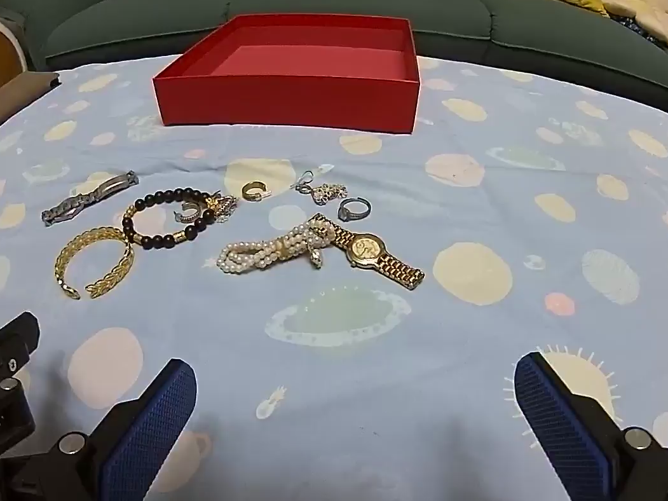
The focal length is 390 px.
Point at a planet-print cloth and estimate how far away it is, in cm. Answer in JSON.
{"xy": [356, 489], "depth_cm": 13.7}
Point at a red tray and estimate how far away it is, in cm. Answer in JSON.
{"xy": [304, 84], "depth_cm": 30.0}
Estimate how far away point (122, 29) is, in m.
0.88
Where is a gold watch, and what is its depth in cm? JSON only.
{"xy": [363, 248], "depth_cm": 22.7}
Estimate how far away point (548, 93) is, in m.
0.43
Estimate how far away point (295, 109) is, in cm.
31.8
